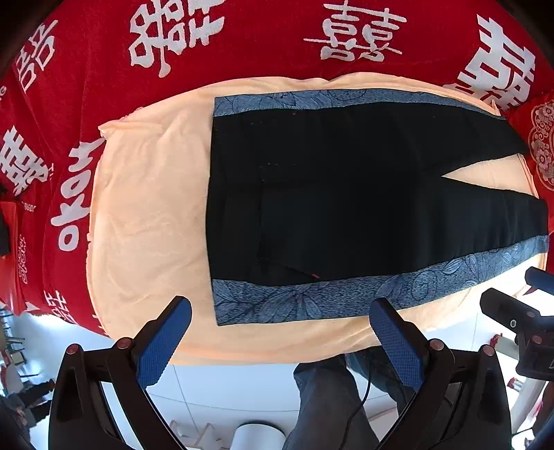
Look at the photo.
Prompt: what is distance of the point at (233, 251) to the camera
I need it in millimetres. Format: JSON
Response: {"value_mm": 260}

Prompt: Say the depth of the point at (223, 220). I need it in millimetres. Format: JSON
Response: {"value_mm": 266}

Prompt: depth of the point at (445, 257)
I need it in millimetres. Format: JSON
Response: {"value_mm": 238}

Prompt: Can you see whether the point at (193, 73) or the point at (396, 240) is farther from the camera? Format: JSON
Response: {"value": "point at (193, 73)"}

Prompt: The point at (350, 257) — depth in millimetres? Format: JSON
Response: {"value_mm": 257}

